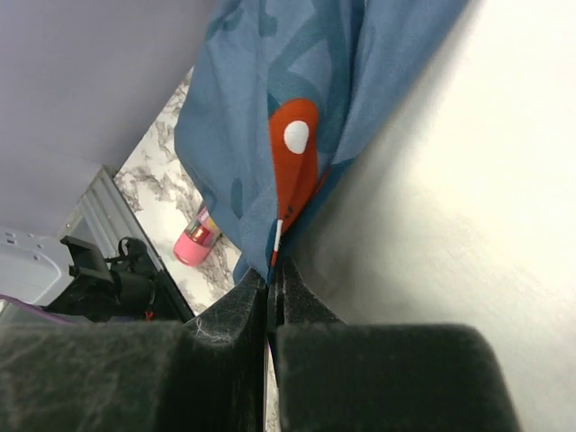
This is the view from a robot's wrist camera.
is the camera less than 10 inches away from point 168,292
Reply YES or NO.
NO.
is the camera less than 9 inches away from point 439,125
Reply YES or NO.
YES.
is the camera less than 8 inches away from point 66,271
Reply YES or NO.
NO.
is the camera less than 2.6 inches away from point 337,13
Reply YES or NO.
NO.
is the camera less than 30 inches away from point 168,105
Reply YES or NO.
YES.
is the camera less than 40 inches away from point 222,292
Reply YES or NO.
YES.
